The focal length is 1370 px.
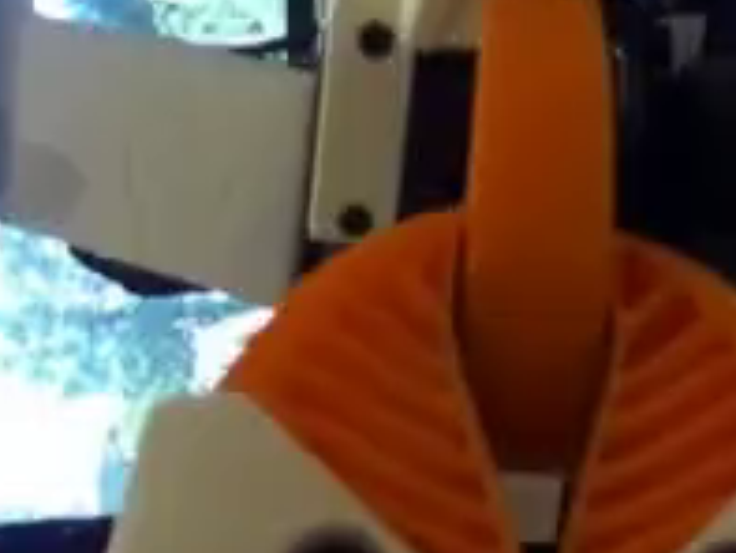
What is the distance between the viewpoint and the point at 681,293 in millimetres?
154

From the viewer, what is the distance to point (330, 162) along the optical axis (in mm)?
313

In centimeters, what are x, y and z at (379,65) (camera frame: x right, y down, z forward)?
(0.3, -4.8, 30.7)

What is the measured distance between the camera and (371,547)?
12.0 cm

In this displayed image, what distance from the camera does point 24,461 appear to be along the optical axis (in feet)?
6.183

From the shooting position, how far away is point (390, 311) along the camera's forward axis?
0.150 metres

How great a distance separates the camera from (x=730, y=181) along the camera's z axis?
1.430 feet

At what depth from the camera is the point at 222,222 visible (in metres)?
0.330

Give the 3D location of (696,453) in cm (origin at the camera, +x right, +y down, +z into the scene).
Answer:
(3.2, 1.7, 13.3)

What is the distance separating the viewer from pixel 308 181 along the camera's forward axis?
323 millimetres

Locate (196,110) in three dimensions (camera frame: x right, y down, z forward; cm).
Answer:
(-4.1, -4.0, 33.3)

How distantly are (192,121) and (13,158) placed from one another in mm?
47

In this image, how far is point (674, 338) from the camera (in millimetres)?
147
